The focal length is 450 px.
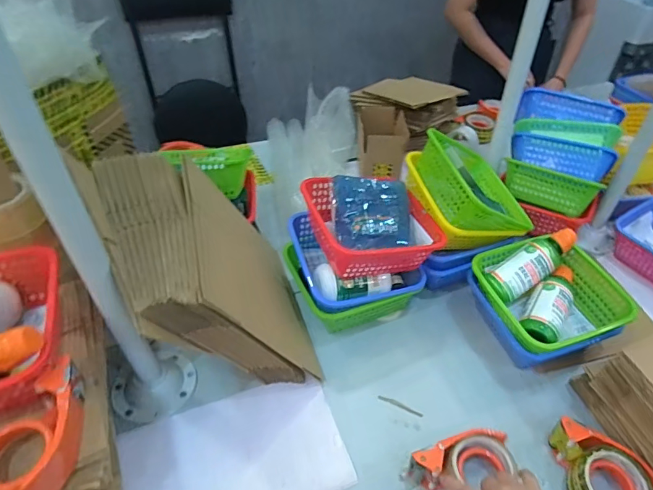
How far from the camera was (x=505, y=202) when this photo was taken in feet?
3.017

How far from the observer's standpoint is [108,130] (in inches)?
37.52

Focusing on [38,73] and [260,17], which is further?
[260,17]

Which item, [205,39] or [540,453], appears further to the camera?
[205,39]

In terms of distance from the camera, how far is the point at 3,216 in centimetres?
69.4

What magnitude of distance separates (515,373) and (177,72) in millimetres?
1474

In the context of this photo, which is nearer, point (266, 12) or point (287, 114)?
point (266, 12)

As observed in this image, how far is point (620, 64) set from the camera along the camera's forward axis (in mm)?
2097

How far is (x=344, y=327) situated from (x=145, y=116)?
119.5 cm

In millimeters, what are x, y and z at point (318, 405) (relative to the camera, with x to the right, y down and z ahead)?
(-10, 264, 739)

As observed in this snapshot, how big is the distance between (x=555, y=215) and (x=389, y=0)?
129.5cm

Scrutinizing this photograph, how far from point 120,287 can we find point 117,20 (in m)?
1.238

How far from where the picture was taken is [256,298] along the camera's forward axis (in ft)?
2.344

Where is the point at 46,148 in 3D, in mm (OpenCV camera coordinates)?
(-271, -94, 472)

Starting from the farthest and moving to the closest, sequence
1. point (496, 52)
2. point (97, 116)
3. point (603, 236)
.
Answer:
1. point (496, 52)
2. point (603, 236)
3. point (97, 116)

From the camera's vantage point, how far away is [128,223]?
25.44 inches

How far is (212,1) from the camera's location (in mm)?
1542

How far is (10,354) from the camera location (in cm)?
52.1

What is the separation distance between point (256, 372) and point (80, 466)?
25.5 centimetres

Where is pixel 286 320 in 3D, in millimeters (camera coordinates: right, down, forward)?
(-67, 132, 797)

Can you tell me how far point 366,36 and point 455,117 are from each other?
734mm

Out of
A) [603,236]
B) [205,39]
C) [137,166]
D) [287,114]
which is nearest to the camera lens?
[137,166]

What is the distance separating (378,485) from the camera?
64.1 cm
